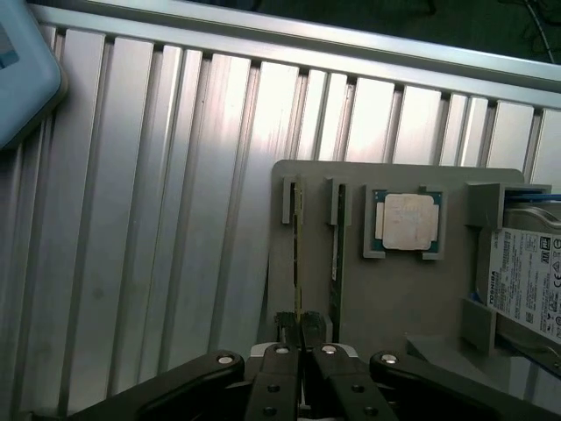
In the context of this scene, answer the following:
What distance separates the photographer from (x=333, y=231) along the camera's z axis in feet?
0.91

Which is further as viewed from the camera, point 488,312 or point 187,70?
point 187,70

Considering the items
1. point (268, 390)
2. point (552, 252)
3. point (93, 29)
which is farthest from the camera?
point (93, 29)

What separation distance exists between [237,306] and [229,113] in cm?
16.0

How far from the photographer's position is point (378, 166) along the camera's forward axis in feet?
0.91

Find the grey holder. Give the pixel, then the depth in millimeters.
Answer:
(386, 299), 283 millimeters

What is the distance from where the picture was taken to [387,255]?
11.05 inches

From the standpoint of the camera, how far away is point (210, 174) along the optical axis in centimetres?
28.5

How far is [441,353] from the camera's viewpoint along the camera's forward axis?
0.859ft

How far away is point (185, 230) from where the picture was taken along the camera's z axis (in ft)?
0.94

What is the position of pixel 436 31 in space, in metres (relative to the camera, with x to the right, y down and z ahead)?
(0.514, -0.602, 1.120)

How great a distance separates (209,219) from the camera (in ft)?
0.94

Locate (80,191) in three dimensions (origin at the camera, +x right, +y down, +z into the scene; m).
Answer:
(-0.165, -0.019, 0.283)

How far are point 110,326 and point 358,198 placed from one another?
23.2cm

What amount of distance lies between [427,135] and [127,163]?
0.25 meters

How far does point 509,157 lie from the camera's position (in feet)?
0.94

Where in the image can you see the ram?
(297,264)

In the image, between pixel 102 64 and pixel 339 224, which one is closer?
pixel 339 224

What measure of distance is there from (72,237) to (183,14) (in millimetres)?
205
